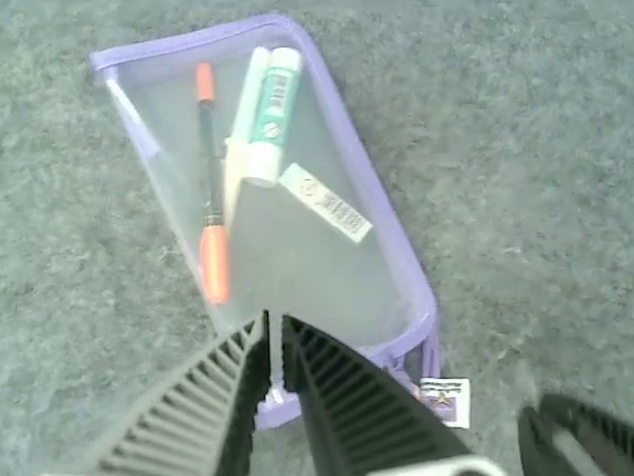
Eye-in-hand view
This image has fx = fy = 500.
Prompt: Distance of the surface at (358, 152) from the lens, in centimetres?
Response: 31.9 cm.

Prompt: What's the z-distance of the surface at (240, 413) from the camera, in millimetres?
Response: 96 mm.

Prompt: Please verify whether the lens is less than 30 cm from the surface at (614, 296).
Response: Nope.

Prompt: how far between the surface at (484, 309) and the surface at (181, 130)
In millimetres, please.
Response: 222 mm.

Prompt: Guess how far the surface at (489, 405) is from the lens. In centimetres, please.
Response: 32.1 cm.

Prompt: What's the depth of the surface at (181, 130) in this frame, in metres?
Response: 0.292 m.

